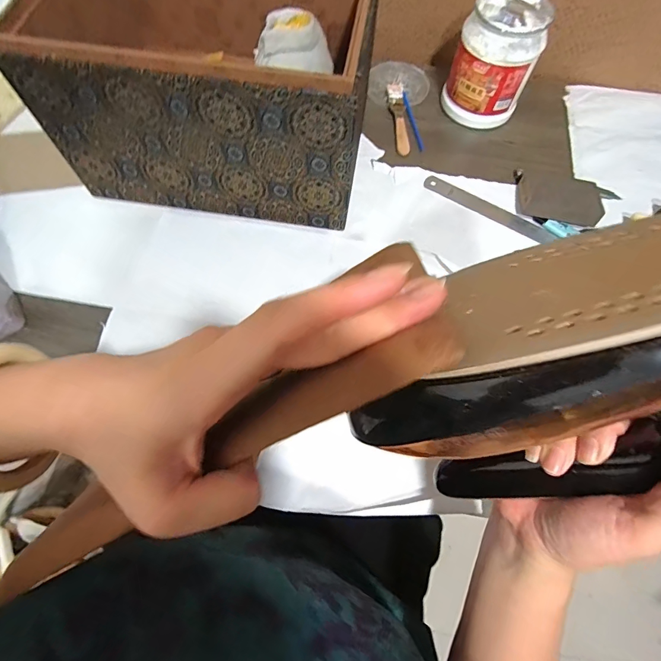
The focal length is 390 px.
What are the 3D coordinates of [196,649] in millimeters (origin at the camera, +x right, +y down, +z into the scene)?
(-70, 166, 205)

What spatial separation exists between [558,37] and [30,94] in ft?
2.464

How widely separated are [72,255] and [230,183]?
0.278 metres

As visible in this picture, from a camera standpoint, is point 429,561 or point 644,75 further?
point 644,75

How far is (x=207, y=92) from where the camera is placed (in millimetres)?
374

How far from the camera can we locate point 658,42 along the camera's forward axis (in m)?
0.613

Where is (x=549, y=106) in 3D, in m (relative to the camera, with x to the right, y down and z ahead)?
(0.362, -0.370, 0.647)

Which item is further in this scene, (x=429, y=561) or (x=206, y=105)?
(x=429, y=561)

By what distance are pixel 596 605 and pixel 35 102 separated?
62.55 inches

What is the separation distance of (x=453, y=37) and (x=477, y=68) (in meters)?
0.133

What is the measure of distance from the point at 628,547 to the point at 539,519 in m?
0.044

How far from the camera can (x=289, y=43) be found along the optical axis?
43.4 cm

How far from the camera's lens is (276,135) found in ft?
1.334

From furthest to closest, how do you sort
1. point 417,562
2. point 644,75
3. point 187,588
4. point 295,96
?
point 644,75 → point 417,562 → point 295,96 → point 187,588

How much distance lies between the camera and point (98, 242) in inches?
23.70

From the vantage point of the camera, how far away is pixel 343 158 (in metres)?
0.423

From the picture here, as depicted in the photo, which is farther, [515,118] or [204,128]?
[515,118]

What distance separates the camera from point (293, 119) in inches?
15.22

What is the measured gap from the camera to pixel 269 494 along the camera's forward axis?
1.265 feet

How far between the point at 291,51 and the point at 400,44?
1.184 ft

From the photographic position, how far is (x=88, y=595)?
21.2 cm

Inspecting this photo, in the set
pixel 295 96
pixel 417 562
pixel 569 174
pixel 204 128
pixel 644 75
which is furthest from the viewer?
pixel 644 75

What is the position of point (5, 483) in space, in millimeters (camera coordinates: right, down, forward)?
(-173, 82, 209)
